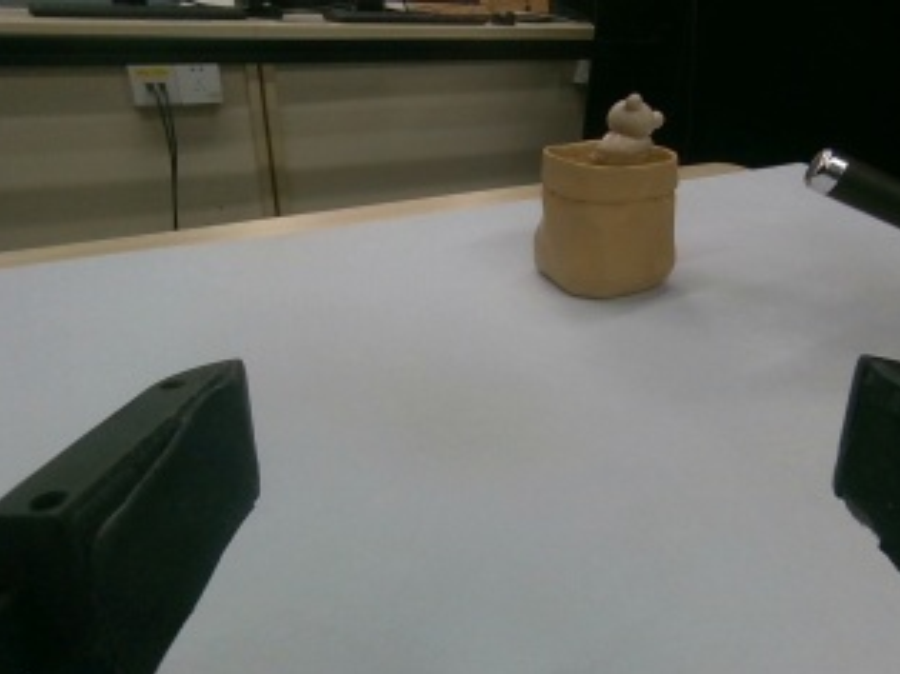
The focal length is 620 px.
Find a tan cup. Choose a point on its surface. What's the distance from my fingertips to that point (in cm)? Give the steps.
Where the fingertips would meet: at (540, 378), depth ≈ 11.2 cm
Tan cup: at (601, 241), depth ≈ 33.7 cm
Ahead = object depth − fingertip depth = 33.7 − 11.2 = 22.5 cm
Right of the fingertips ≈ 5.5 cm
Down from the fingertips ≈ -6.2 cm
Total distance = √(ahead² + right² + down²) = √(22.5² + 5.5² + (-6.2)²) = 24.0 cm
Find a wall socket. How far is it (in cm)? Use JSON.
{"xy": [190, 78], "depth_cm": 128.4}
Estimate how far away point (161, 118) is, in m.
1.305
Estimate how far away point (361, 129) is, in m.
1.541
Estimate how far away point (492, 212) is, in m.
0.491
